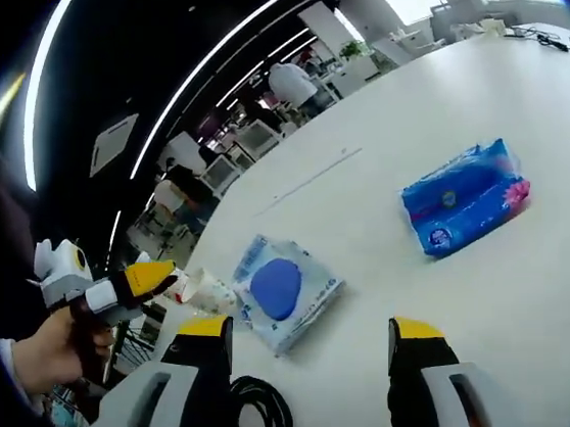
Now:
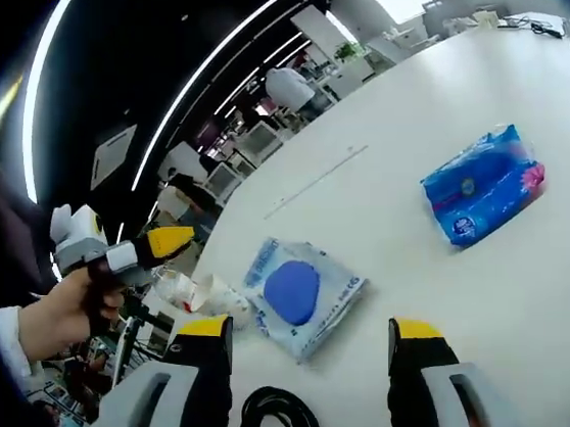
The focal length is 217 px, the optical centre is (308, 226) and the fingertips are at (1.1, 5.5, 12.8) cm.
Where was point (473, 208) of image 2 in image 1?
[452, 220]
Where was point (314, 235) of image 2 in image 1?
[300, 235]
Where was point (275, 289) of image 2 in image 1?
[260, 285]
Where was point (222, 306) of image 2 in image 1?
[211, 298]
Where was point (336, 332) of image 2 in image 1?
[311, 329]
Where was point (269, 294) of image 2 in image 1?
[255, 289]
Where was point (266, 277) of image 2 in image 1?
[253, 273]
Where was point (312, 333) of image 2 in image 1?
[289, 328]
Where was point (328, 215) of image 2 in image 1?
[315, 216]
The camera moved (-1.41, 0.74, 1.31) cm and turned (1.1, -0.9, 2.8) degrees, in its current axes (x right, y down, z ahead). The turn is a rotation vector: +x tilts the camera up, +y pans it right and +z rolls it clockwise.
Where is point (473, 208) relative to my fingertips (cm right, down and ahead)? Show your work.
Match in image 1: (452, 220)
Lens distortion: too large to triangulate
Depth ≈ 15.4 cm
Right of the camera ≈ 15.0 cm
Down from the camera ≈ -1.6 cm
Offset = (right, down, depth) - fingertips = (15.0, -1.6, 15.4) - (1.1, 5.5, 12.8) = (13.9, -7.1, 2.6) cm
Between the fingers? no
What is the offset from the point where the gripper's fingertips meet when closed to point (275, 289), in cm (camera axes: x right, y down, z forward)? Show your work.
Match in image 1: (260, 285)
Lens distortion: small
With the camera's turn undone = (260, 285) rotated by (-1.1, 0.9, -2.8) degrees = (266, 291)
Shift in x = 266 - 275 = -9 px, too small to triangulate
Depth ≈ 28.6 cm
Right of the camera ≈ -4.5 cm
Down from the camera ≈ 8.7 cm
Offset = (right, down, depth) - fingertips = (-4.5, 8.7, 28.6) - (1.1, 5.5, 12.8) = (-5.6, 3.2, 15.8) cm
Between the fingers? no
